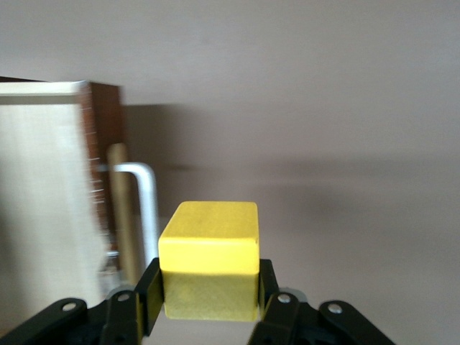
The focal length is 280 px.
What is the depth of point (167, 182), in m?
0.436
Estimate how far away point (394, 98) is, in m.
0.378
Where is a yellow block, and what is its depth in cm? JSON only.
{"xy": [208, 244], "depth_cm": 13.3}
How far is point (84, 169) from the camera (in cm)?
31.4
